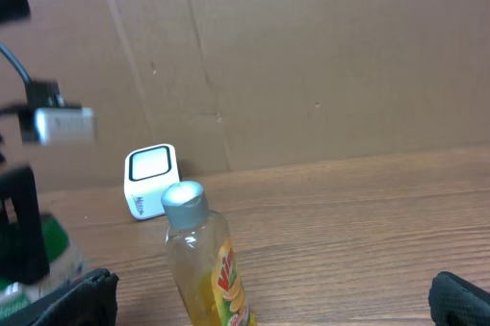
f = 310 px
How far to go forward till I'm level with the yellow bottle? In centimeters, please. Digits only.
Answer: 11.3
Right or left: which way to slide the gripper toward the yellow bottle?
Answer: left
